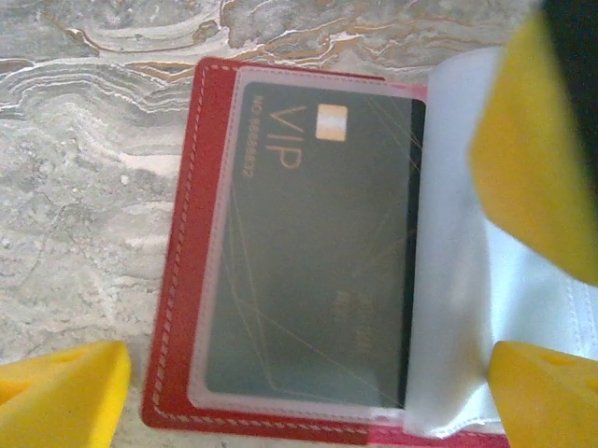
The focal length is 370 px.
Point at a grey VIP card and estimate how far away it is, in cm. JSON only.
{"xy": [312, 308], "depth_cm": 10.2}
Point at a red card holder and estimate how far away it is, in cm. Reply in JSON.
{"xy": [166, 408], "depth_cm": 9.5}
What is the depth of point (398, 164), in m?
0.109
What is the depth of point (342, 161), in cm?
11.1
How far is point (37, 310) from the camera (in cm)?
10.1
